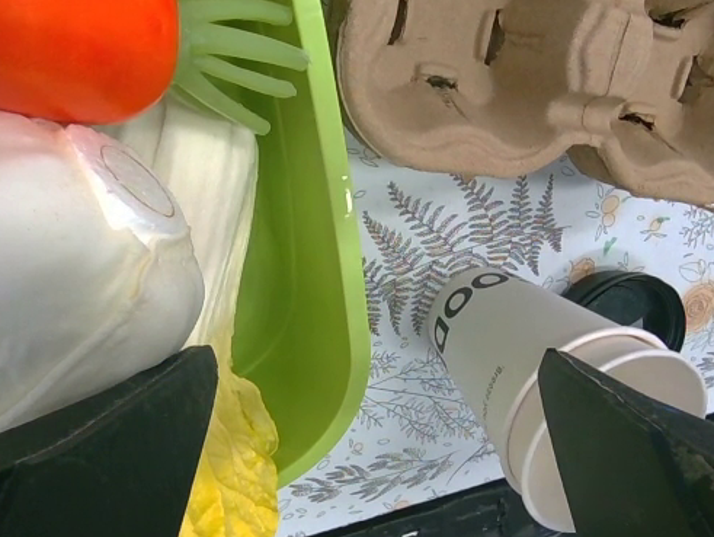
**Tell me which of the spot at 397,364 and the spot at 124,230 is more distant from the lens. Answer in JSON.**
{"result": "spot at 397,364"}

**How far apart are the spot at 642,95 and the spot at 397,364 in real space, point to point (cm)? Answer in JSON.**
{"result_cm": 19.1}

**depth of the spot at 10,530
Answer in cm. Answer in JSON.**
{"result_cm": 7.0}

**Is the spot at 57,13 nearer than 30 centimetres to the camera or not? Answer in JSON.**
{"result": true}

**how far away is the spot at 124,427 from the camera in this shot
Answer in cm. Answer in JSON.**
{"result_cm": 10.0}

**Depth difference? the spot at 642,95 vs. the spot at 185,303. Answer in cm. Answer in JSON.**
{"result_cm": 14.2}

**How long would a straight line from the spot at 57,13 to the spot at 10,530 be (cm)? Answer in JSON.**
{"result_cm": 8.8}

